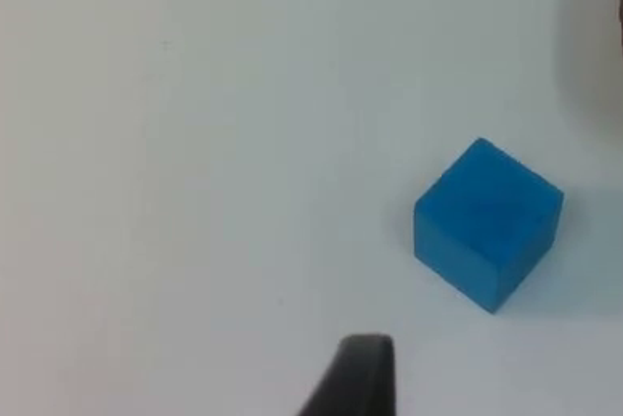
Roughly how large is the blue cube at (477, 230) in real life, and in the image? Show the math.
Real size ≈ 6.6 cm
Edges: (442, 276), (528, 168)
Size in the image = √((528 - 442)² + (276 - 168)²) = 138 px
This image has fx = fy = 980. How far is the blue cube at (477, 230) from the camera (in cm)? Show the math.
Distance from the camera = focal length × real size / size in the image = 980 × 6.6 / 138 = 46.9 cm
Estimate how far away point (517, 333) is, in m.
0.45
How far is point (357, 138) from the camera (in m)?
0.52
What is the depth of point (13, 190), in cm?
49.8
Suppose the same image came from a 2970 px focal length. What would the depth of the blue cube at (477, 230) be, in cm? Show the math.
Distance from the camera = focal length × real size / size in the image = 2970 × 6.6 / 138 = 142.0 cm
